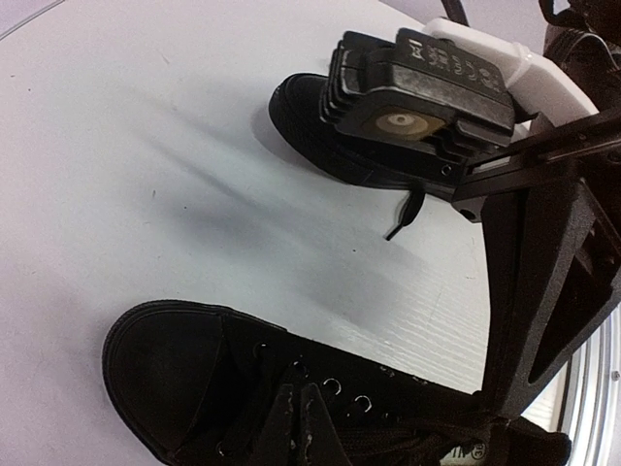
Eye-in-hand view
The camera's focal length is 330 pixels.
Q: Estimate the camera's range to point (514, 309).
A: 9.0 centimeters
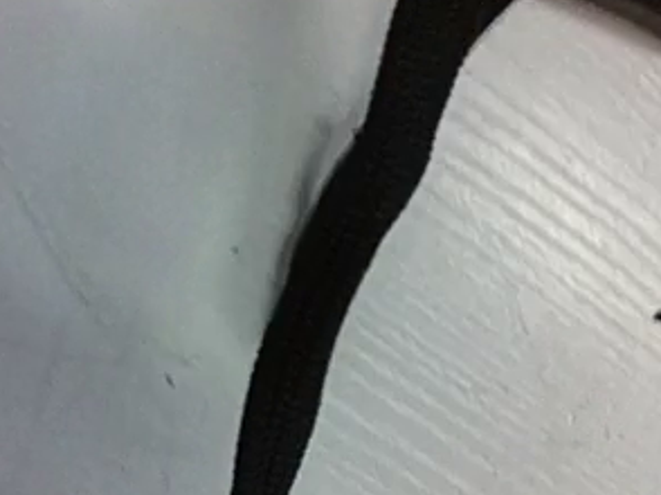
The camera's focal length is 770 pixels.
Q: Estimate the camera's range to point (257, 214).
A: 15.3 centimeters
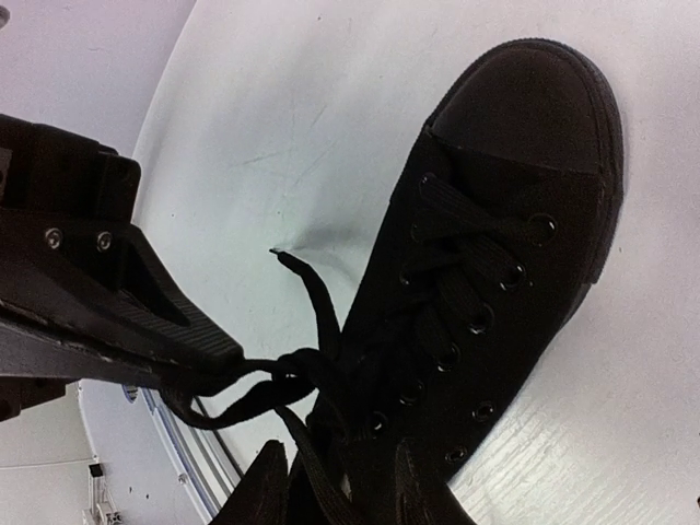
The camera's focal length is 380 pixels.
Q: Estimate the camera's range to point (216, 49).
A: 35.6 centimeters
